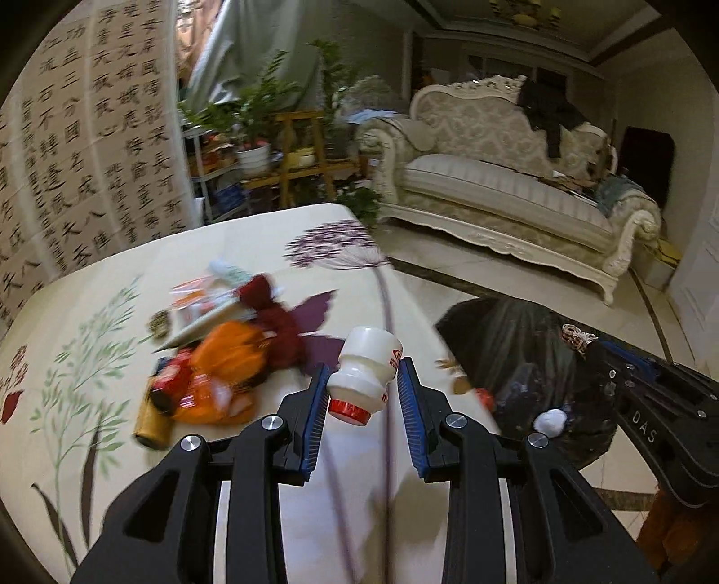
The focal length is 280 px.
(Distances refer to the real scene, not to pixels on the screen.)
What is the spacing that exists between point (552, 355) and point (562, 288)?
1.308 meters

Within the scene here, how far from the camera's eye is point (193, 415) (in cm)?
12.9

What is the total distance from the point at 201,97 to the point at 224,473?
138.0 cm

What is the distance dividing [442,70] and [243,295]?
5683 mm

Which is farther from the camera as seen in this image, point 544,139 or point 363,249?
point 544,139

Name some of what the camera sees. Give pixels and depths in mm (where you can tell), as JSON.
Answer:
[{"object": "tabletop", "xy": [113, 314]}, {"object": "small white bottle", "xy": [366, 375], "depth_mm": 107}]

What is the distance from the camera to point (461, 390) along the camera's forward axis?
0.177 metres

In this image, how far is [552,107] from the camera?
120.4 cm

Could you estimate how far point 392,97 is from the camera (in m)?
3.146

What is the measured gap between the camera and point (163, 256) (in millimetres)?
323

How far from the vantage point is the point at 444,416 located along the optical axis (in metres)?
0.080

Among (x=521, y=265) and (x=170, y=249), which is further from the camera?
(x=521, y=265)

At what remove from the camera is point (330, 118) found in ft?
3.449

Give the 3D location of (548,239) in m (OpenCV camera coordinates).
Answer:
(1.009, -0.340, 1.231)

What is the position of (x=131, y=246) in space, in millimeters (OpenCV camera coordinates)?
(-831, -199, 714)

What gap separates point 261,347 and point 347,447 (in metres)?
0.085

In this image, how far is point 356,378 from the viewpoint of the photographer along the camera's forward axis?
0.105m

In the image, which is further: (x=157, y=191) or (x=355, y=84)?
(x=355, y=84)
